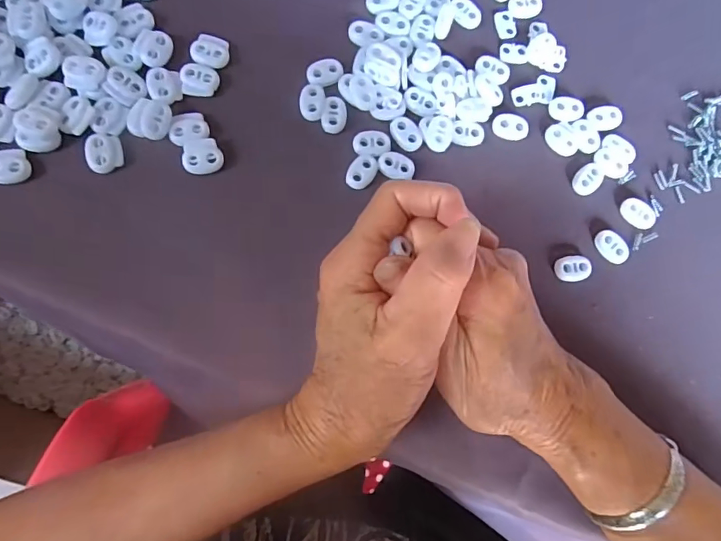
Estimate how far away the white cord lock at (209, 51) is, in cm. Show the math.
Edge pixels: (189, 51), (229, 51)
Actual span ≈ 2.4 cm
Span in pixels = 229 − 189 = 40 px
Focal length ≈ 470 px
Distance = focal length × actual span ÷ span in pixels = 470 × 2.4 ÷ 40 = 28.2 cm
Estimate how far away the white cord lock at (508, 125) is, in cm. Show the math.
Edge pixels: (491, 126), (528, 126)
Actual span ≈ 2.3 cm
Span in pixels = 528 − 491 = 37 px
Distance = focal length × actual span ÷ span in pixels = 470 × 2.3 ÷ 37 = 29.2 cm
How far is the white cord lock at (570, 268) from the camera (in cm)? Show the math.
Edge pixels: (553, 268), (592, 268)
Actual span ≈ 2.4 cm
Span in pixels = 592 − 553 = 39 px
Distance = focal length × actual span ÷ span in pixels = 470 × 2.4 ÷ 39 = 28.9 cm
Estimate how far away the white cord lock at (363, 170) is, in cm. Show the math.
Edge pixels: (361, 154), (361, 189)
Actual span ≈ 2.1 cm
Span in pixels = 189 − 154 = 35 px
Distance = focal length × actual span ÷ span in pixels = 470 × 2.1 ÷ 35 = 28.2 cm
